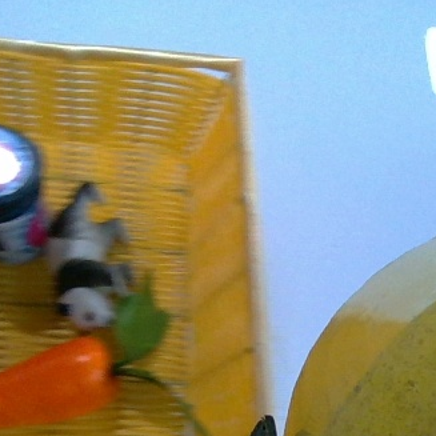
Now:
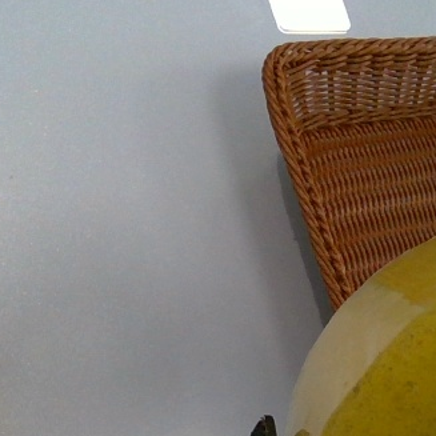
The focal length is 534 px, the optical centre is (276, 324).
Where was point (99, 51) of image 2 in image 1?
[425, 140]
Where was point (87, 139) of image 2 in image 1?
[411, 224]
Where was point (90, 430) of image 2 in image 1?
out of view
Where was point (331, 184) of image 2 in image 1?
out of view
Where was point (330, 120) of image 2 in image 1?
out of view
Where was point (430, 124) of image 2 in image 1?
out of view
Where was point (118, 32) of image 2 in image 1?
out of view
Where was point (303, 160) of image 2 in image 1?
out of view
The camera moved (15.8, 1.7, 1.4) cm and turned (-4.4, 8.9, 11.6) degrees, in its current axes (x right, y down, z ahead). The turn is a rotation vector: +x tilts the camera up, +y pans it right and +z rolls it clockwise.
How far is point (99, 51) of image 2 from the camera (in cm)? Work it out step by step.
Same point in image 1: (425, 140)
Lens distortion: small
With the camera's turn undone = (425, 140) rotated by (4.4, -8.9, -11.6) degrees = (298, 80)
Shift in x = 298 - 99 = 199 px
Pixels from centre = 298 - 276 = 22 px
Depth = (focal length * move right - pixels from centre * move ahead) / shift = (534 * 15.8 - 22 * 1.4) / 199 = (8437.2 - 30.8) / 199 = 8406.4 / 199 = 42.2 cm
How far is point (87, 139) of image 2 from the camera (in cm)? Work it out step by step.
Same point in image 1: (411, 224)
Lens distortion: small
With the camera's turn undone = (411, 224) rotated by (4.4, -8.9, -11.6) degrees = (301, 167)
Shift in x = 301 - 87 = 214 px
Pixels from centre = 301 - 276 = 25 px
Depth = (focal length * move right - pixels from centre * move ahead) / shift = (534 * 15.8 - 25 * 1.4) / 214 = (8437.2 - 35) / 214 = 8402.2 / 214 = 39.3 cm
